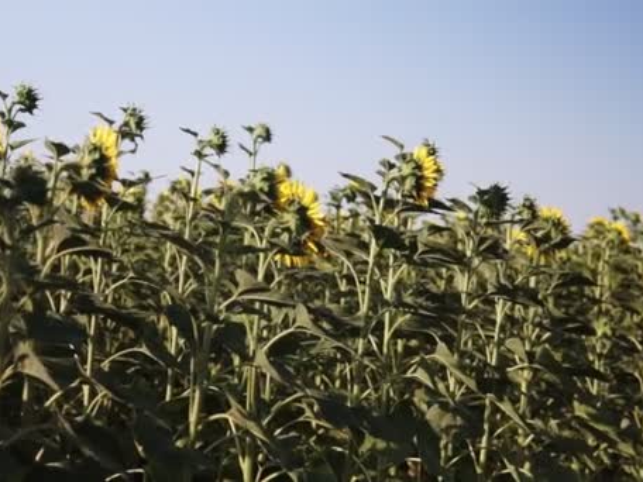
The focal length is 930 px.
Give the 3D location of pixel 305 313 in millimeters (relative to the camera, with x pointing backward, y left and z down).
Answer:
(-2449, 43, 192)

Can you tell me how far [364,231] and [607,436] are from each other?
2150mm

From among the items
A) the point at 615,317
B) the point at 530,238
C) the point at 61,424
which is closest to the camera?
the point at 61,424

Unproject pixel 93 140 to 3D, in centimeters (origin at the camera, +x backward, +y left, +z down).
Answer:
(-313, 77, -34)

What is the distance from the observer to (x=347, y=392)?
2883mm

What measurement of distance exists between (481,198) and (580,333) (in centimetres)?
77

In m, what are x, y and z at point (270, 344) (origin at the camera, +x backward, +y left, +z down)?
(-2.52, 0.14, 0.28)

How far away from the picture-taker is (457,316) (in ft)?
10.9

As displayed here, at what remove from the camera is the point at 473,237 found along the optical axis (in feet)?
11.2

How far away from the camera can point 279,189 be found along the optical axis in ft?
10.6

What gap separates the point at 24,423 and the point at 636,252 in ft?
17.8

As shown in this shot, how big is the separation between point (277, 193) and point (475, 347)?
88.3 inches

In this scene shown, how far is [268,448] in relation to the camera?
233 centimetres

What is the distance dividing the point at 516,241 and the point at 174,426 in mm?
1891

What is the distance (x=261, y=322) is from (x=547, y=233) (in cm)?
135

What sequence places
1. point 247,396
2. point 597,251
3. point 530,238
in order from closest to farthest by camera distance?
point 247,396, point 530,238, point 597,251

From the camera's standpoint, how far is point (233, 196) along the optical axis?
2.61 metres

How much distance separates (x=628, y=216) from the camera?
7062 mm

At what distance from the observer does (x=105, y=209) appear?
351 centimetres

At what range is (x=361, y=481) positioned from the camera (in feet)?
11.0

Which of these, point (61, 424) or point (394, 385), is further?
point (394, 385)

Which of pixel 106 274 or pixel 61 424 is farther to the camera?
pixel 106 274

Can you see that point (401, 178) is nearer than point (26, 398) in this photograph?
No
